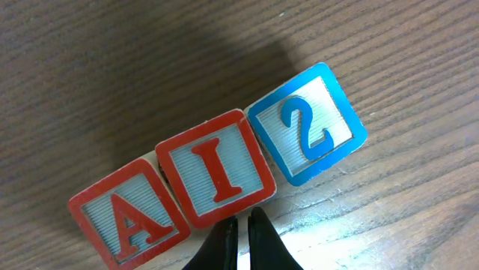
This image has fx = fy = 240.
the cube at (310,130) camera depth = 0.076 meters
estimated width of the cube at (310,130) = 0.029 meters
